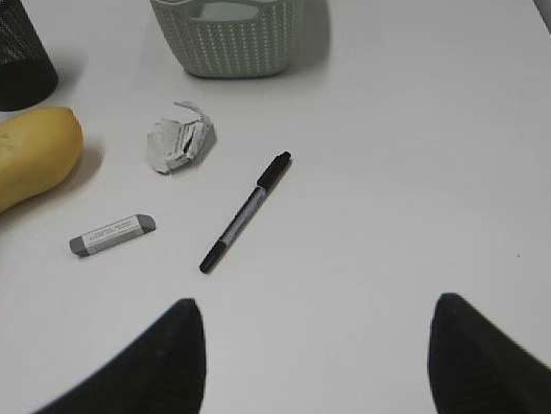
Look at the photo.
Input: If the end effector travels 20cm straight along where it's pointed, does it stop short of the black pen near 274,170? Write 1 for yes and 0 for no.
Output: 1
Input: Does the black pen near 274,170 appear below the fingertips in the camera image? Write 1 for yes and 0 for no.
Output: 0
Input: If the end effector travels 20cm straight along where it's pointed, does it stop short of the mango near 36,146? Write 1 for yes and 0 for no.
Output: 1
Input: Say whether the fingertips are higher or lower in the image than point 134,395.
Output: higher
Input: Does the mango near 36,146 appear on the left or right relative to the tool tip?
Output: left
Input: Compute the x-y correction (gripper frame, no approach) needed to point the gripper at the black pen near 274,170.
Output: 33mm left, then 65mm down
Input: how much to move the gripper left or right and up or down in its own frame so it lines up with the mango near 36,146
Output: 223mm left, then 39mm down
